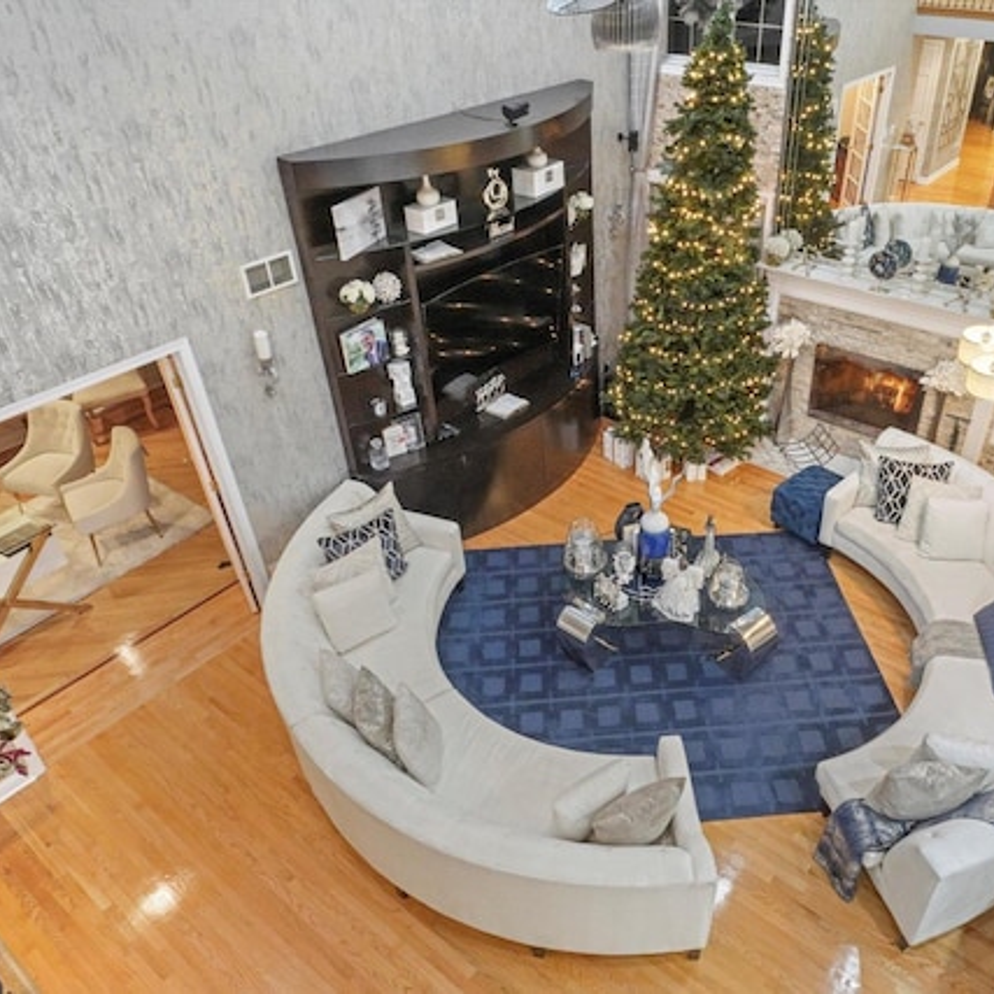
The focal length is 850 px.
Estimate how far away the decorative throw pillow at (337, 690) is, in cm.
448.0
